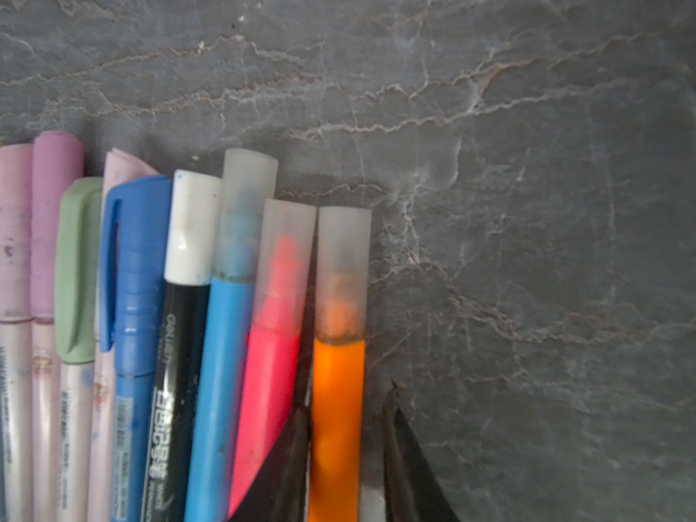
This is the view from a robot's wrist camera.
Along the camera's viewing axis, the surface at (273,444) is 8.2 cm out.
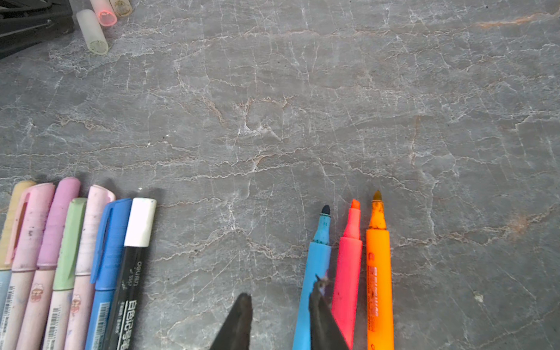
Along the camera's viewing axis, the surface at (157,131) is 19.9 cm out.
